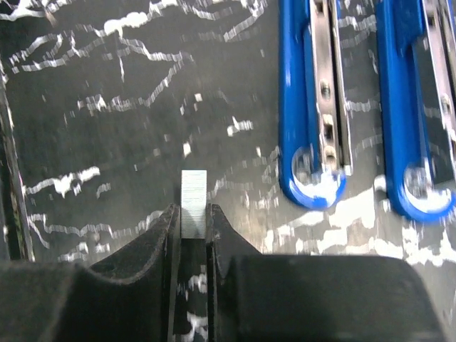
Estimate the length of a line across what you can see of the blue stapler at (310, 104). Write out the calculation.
True span ≈ 3.8 cm
Edge pixels: (279, 105), (344, 104)
Apparent span = √((344 - 279)² + (105 - 104)²) = 65 px
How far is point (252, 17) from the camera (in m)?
0.21
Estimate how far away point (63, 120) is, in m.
0.19
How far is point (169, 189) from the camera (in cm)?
17.8
